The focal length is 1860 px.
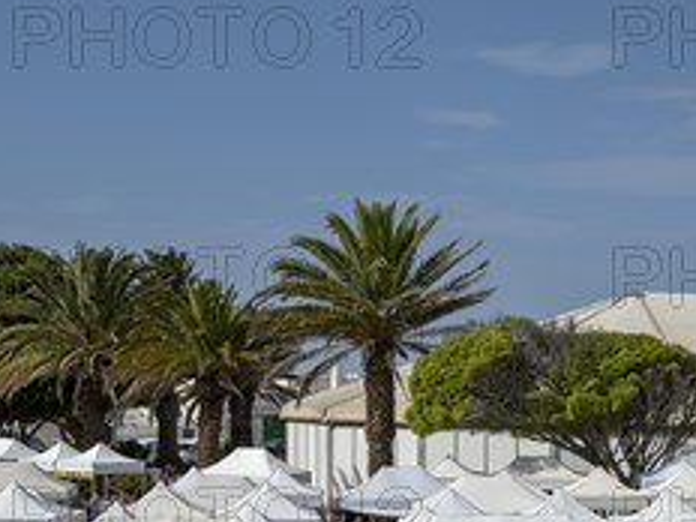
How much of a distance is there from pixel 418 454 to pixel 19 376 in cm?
1359

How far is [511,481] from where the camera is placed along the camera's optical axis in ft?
99.0

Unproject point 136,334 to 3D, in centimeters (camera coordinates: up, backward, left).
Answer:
(-206, -5216, 594)

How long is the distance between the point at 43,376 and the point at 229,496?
34.5 m

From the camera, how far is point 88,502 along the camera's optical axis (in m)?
40.9

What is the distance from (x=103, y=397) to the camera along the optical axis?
62.1m

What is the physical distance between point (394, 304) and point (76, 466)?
8.56m

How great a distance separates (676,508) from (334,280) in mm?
17596

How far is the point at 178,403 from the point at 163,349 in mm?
11106

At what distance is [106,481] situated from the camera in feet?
163

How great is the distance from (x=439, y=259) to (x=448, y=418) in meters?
9.27

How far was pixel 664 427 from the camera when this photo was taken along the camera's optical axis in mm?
50131

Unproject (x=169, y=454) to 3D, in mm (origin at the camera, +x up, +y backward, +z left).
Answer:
(-6588, -63086, 6082)

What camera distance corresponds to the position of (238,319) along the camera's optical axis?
49.6 m

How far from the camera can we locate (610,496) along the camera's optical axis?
33.2 m

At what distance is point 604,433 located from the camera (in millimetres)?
49430

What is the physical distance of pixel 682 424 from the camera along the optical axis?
50.1 meters

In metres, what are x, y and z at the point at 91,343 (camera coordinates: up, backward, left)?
(-2.54, -57.25, 7.91)
